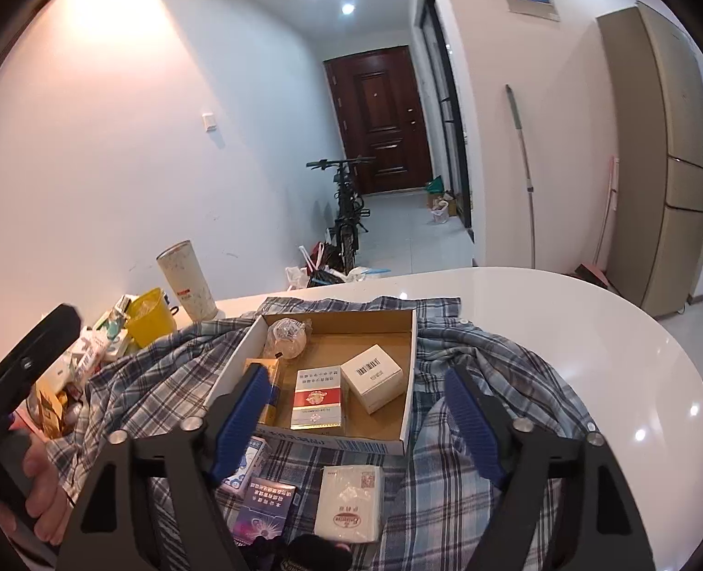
Input: Let me know the depth of the surface at x=182, y=229. In cm, please. No need to be exact. Reply in plain English.
Output: Roughly 97cm from the viewpoint.
Input: Let me know the depth of the surface at x=413, y=354. In cm, please. No need to be exact. Reply in plain English.
Output: Roughly 30cm from the viewpoint.
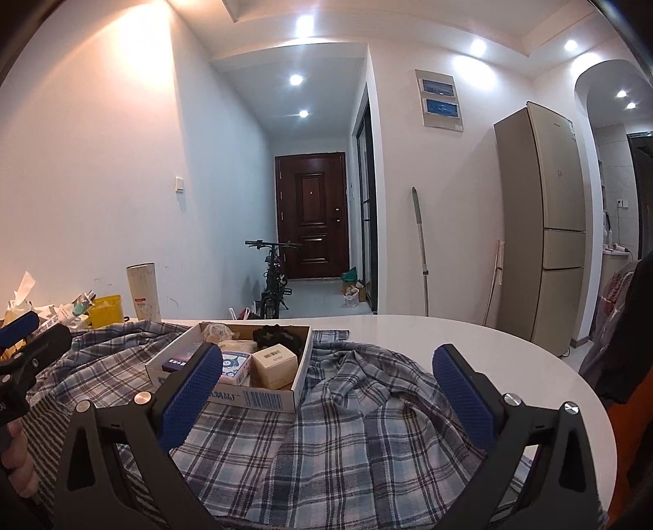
Input: Let me know the depth of the surface at x=258, y=294. In cm, please. No need to be exact. Reply in plain English.
Output: Roughly 304cm from the viewpoint.
Input: Let me know the depth of the surface at x=376, y=107. In cm, please. No need to be exact. Reply in plain English.
Output: Roughly 145cm from the viewpoint.
